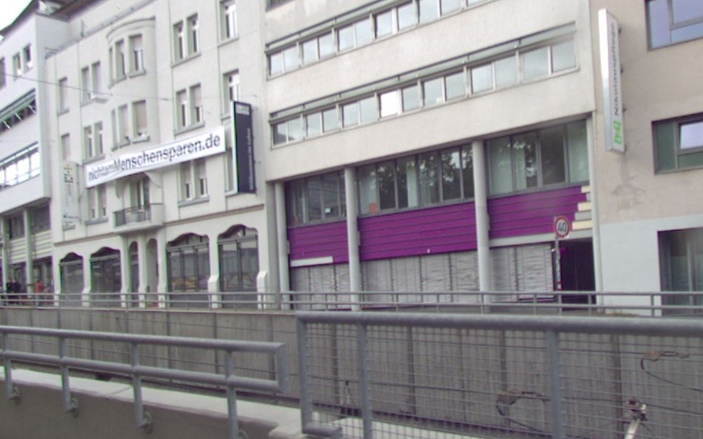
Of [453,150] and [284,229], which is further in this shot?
[284,229]

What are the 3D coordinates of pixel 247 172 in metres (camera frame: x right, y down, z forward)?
(-4.62, -2.02, 34.49)

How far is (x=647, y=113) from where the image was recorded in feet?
74.0

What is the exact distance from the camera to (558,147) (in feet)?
96.0

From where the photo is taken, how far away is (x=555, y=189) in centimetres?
2553

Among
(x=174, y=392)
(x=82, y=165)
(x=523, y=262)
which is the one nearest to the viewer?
(x=174, y=392)

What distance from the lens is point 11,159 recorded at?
53.0 metres

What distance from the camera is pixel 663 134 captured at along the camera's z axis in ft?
73.6

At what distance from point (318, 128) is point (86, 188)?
16134 millimetres

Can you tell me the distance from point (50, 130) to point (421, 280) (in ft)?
99.0

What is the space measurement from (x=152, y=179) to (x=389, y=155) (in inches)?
625

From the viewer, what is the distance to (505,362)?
12209mm

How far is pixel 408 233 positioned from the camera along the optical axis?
97.4 ft

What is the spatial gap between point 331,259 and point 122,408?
1348cm

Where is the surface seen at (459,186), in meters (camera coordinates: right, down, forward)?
(4.55, -1.34, 31.58)

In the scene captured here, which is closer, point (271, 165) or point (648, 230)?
point (648, 230)

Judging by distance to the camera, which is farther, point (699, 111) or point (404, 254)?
point (404, 254)

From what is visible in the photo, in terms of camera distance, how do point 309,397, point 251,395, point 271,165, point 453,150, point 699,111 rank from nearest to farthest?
1. point 309,397
2. point 251,395
3. point 699,111
4. point 453,150
5. point 271,165

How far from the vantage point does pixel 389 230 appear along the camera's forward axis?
3036 centimetres

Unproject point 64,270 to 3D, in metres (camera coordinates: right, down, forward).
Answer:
(-17.75, 3.12, 47.95)

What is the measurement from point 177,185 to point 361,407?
26.9m

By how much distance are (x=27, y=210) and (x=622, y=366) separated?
162 ft

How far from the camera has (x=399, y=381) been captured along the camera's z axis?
1378 centimetres
